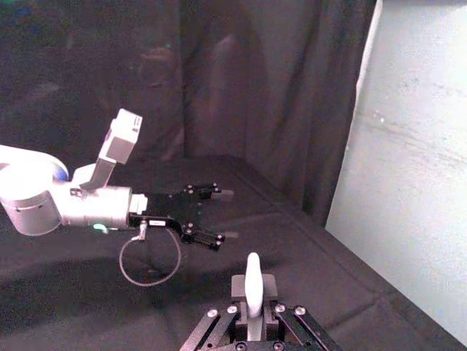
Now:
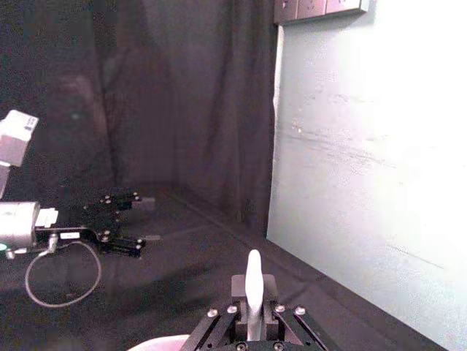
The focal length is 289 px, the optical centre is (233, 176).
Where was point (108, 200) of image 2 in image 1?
[190, 190]
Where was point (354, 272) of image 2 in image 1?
[419, 279]
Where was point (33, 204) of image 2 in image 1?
[128, 190]
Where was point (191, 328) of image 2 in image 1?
hidden
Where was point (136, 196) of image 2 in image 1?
[215, 187]
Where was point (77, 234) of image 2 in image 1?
[163, 222]
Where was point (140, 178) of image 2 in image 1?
[208, 151]
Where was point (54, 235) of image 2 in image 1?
[144, 221]
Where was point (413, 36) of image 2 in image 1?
out of view
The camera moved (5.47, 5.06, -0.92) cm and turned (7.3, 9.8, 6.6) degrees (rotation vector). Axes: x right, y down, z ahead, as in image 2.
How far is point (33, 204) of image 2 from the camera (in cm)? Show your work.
Same point in image 1: (128, 190)
Lens distortion: small
Corrected for the turn = (128, 190) rotated by (-7.3, -9.8, -6.6) degrees = (70, 246)
Disparity in y = 246 - 204 = 42 px
Pixels from centre = 246 - 176 = 70 px
Depth = (focal length * move down - pixels from centre * move ahead) / disparity = (289 * 5.06 - 70 * (-0.92)) / 42 = (1462.34 - (-64.4)) / 42 = 1526.74 / 42 = 36.4 cm
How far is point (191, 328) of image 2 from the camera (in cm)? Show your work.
Same point in image 1: hidden, so can't triangulate
Estimated depth ≈ 37.2 cm
